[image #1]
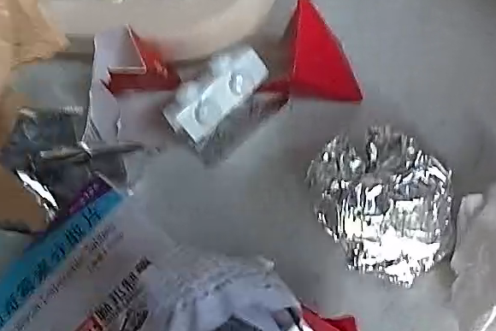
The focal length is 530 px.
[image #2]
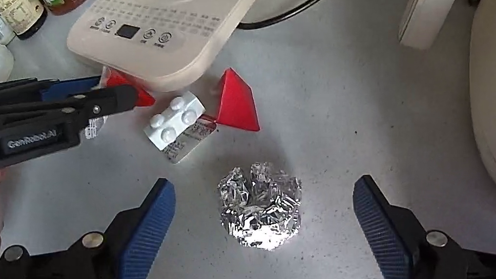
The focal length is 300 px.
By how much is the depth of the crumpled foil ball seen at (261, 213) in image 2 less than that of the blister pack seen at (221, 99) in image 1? 6.0 cm
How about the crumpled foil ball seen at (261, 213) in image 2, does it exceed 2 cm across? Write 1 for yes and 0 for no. 1
